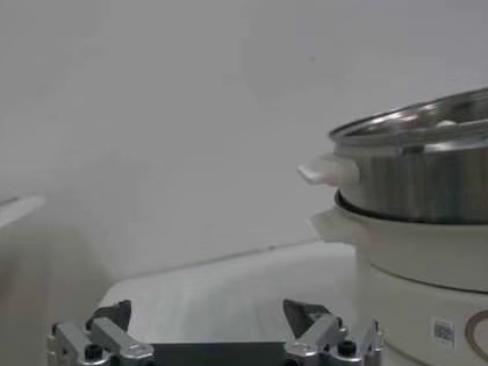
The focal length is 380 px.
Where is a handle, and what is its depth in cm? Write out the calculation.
Pixel: (332, 171)
Edge pixels: (298, 170), (358, 170)
Span in pixels = 358 - 298 = 60 px
Actual span ≈ 5.8 cm
Distance = focal length * actual span / span in pixels = 380 * 5.8 / 60 = 36.7 cm
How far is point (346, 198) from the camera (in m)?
0.389
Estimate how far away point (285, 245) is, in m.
0.740
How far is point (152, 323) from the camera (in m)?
0.570
